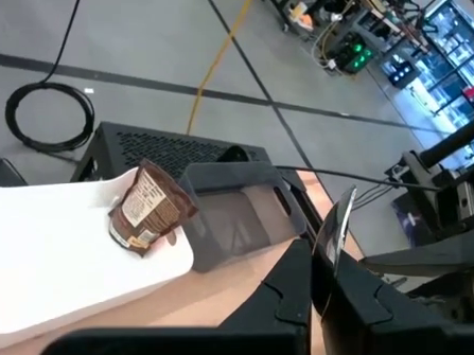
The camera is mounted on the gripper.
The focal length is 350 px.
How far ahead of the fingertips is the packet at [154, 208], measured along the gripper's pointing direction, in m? Approx. 0.249 m.
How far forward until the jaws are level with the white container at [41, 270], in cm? About 20.1 cm along the axis.
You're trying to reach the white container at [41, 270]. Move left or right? Left.
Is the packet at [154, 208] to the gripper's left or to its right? Left, no doubt.
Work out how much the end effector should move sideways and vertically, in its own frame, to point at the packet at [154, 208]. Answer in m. Aligning the claw with the packet at [154, 208] in the end effector's frame takes 0.144 m to the left and 0.090 m down.
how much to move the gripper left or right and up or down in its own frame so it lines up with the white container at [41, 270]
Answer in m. Move 0.250 m to the left and 0.139 m down.
